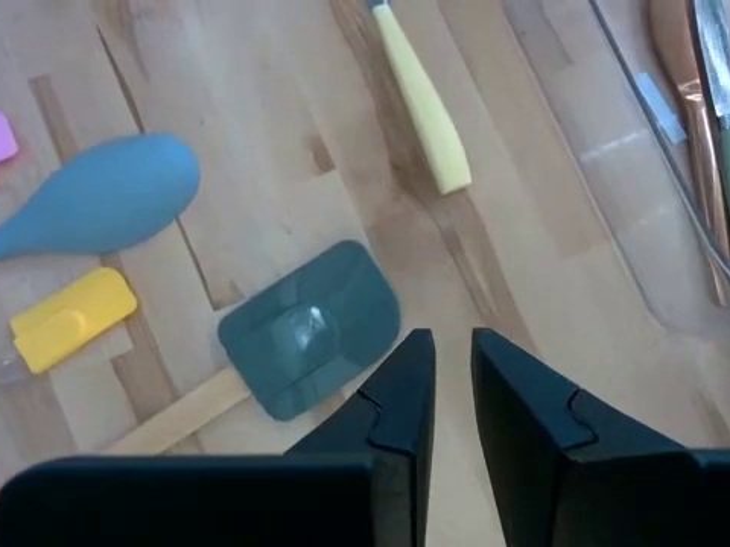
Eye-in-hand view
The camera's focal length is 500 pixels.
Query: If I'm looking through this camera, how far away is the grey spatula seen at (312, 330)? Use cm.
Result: About 24.5 cm.
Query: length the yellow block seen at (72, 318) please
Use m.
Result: About 0.060 m.
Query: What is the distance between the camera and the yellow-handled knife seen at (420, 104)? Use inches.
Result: About 10.1 in.
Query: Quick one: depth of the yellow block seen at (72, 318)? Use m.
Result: About 0.243 m.
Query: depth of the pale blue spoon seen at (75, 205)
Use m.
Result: About 0.249 m.
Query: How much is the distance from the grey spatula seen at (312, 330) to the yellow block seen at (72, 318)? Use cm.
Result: About 12.0 cm.
